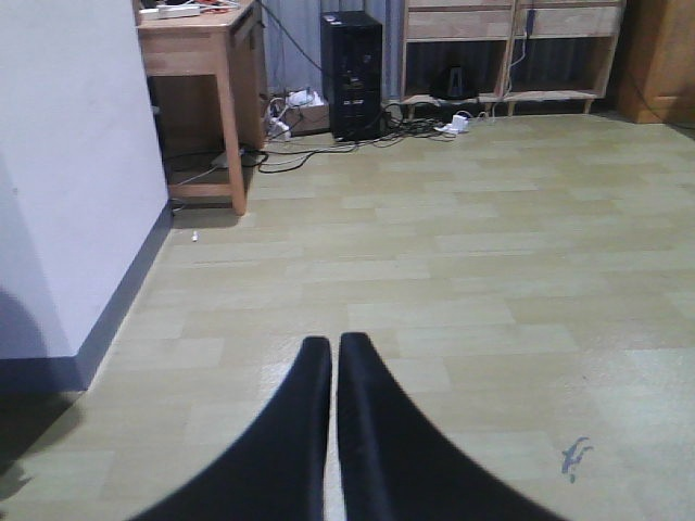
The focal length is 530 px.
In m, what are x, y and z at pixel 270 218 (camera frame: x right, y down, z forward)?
(-0.264, -0.083, 2.173)

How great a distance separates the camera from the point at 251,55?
8.625 feet

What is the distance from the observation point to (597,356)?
1427 mm

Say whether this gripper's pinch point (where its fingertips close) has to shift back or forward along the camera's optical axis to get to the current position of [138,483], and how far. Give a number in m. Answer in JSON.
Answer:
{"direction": "forward", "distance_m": 1.009}

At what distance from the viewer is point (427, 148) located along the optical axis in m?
2.834

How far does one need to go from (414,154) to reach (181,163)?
1.184 m

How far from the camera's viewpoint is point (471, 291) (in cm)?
169.5

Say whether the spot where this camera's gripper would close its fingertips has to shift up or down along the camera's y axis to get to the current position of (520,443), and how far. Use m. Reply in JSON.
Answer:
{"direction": "down", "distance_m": 0.417}

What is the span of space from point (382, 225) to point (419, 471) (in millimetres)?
2040

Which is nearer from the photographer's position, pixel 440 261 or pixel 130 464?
pixel 130 464

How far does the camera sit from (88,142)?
55.87 inches

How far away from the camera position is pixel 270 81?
10.328 ft

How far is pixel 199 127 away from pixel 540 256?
1825 mm

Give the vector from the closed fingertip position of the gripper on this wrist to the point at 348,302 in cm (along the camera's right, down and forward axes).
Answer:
(3.6, 16.5, 153.6)

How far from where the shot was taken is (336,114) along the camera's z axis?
9.457 ft

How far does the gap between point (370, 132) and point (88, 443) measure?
84.46 inches

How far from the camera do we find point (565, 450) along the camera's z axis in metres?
1.168

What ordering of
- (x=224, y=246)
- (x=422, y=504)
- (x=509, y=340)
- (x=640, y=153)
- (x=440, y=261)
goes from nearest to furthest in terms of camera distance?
(x=422, y=504) → (x=509, y=340) → (x=440, y=261) → (x=224, y=246) → (x=640, y=153)

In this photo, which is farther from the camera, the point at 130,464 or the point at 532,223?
the point at 532,223

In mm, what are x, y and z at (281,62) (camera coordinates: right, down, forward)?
(-320, -1041, 3164)

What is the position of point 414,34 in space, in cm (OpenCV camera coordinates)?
(43.3, -114.2, 299.9)

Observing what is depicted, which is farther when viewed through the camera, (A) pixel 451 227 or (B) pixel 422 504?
(A) pixel 451 227

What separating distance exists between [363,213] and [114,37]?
1.085 metres

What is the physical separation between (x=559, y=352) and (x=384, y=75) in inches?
90.54

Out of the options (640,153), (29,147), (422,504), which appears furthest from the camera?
(640,153)

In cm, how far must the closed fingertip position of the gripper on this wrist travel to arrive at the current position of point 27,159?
122.6

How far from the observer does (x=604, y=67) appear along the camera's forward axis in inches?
124.28
